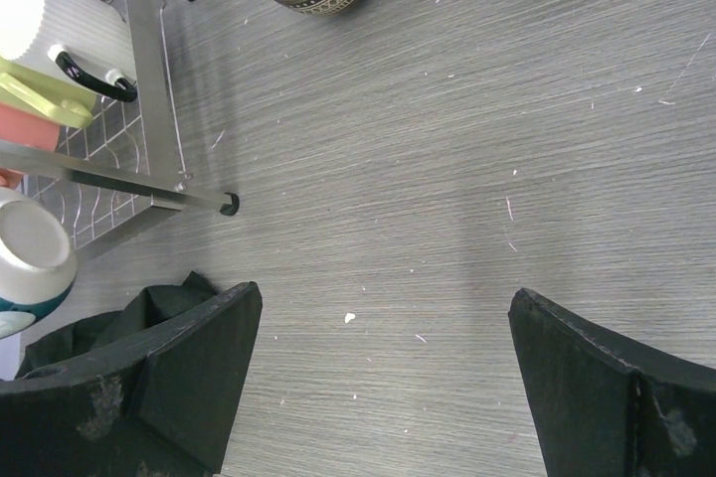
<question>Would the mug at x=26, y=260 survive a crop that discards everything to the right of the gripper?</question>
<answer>Yes</answer>
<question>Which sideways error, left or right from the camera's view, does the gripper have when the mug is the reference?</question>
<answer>Right</answer>
